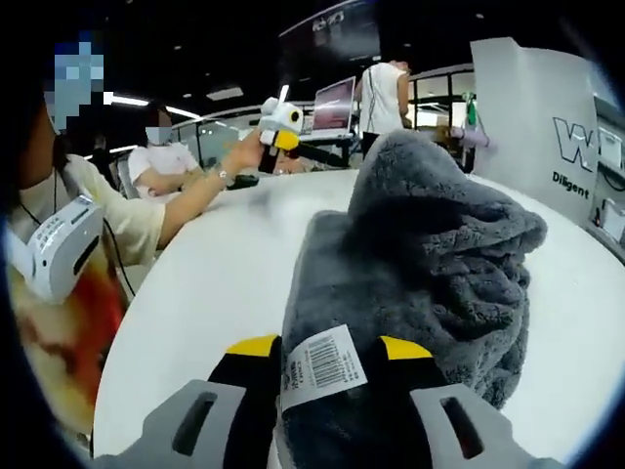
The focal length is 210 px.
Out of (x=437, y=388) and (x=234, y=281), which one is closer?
(x=437, y=388)

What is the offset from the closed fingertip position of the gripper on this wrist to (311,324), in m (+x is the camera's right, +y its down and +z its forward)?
(-0.020, 0.000, 0.006)

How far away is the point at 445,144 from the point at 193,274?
294.9cm

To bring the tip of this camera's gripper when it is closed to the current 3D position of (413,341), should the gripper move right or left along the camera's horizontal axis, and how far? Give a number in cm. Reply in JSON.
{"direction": "right", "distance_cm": 4.8}

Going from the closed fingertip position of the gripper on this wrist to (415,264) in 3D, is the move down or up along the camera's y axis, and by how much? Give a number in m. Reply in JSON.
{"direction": "up", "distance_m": 0.039}

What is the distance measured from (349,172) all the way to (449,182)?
1.881 ft

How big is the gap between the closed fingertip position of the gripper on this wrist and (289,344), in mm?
35

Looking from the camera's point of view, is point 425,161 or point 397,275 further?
point 397,275

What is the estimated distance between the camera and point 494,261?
0.391ft

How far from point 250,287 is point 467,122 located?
257.9 centimetres

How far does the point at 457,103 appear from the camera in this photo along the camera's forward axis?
96.44 inches

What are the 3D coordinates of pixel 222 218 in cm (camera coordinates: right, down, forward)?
(-18.1, -4.6, 33.6)

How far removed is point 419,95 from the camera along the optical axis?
324.8cm

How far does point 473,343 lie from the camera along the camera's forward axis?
96 millimetres

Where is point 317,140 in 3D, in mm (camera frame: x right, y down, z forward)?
(-20, -370, 672)

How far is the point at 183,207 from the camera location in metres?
0.334

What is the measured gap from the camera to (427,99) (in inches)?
122.10

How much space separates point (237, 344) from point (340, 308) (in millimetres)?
77

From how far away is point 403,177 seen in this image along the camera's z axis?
135 millimetres

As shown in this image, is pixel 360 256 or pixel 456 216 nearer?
pixel 456 216

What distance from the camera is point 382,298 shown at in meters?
0.147

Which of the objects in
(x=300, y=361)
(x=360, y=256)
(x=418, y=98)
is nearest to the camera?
(x=300, y=361)

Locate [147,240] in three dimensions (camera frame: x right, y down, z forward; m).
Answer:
(-0.340, -0.007, 0.294)

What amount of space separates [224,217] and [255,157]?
129 millimetres

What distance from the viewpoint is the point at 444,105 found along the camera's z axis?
2.762 meters

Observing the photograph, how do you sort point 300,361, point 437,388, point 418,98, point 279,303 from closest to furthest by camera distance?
point 437,388
point 300,361
point 279,303
point 418,98

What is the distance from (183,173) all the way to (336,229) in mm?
1016
